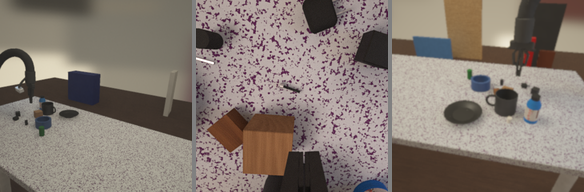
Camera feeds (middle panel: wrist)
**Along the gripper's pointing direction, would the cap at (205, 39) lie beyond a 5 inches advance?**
no

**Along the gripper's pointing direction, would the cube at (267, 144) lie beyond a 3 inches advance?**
no

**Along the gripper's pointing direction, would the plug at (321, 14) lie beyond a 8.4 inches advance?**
no

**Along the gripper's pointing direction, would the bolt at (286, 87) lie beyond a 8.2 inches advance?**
no

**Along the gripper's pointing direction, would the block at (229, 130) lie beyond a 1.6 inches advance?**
yes

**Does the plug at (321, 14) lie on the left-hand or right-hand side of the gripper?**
right

